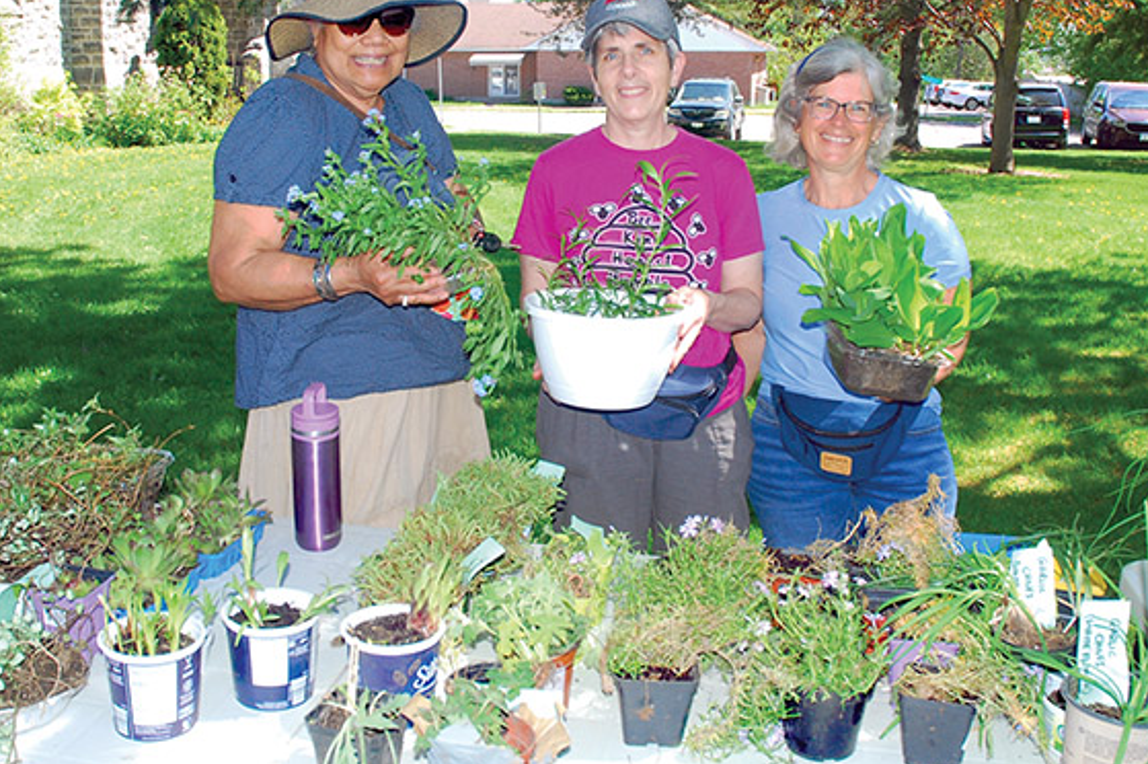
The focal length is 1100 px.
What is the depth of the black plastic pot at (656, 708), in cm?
156.4
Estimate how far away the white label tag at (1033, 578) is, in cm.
168.1
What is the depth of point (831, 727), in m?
1.541
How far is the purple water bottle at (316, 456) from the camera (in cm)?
208.4
